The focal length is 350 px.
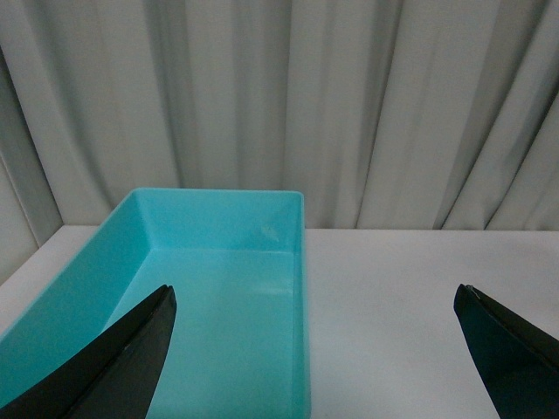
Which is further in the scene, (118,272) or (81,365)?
(118,272)

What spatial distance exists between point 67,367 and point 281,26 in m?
0.432

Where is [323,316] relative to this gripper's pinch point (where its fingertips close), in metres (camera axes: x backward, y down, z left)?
(-0.323, 0.103, -0.045)

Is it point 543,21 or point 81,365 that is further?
point 543,21

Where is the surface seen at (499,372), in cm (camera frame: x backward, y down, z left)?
(-8.3, 3.8, -5.3)

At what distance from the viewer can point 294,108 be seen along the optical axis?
45.7 centimetres

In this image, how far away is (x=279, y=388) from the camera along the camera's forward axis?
339mm

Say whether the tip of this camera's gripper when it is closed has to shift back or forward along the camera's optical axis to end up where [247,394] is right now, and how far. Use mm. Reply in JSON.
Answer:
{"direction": "forward", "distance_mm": 233}

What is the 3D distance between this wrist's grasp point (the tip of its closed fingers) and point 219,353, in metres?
0.309

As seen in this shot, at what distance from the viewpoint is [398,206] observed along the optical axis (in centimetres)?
55.1

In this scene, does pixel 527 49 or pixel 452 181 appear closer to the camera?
pixel 527 49

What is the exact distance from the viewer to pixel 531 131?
0.476m

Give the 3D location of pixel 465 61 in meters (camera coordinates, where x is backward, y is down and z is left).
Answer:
(-0.416, -0.184, -0.225)

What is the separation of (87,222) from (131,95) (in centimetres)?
24.8

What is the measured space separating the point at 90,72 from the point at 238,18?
0.672 feet

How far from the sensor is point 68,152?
1.634 ft

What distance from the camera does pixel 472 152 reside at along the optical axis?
50.1cm

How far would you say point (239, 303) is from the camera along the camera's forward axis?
434 mm

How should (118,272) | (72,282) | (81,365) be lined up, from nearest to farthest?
(81,365) → (72,282) → (118,272)

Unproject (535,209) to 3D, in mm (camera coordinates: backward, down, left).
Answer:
(-555, -8, -413)

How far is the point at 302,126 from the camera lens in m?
0.472

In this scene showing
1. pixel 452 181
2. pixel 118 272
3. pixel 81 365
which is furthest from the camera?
pixel 452 181

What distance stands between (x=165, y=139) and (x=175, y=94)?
0.061 meters

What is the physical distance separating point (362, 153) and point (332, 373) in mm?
297

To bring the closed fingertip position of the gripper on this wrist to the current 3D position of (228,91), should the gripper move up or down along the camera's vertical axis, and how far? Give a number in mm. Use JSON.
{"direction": "up", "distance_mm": 180}

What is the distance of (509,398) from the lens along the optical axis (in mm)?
81

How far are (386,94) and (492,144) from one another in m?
0.173
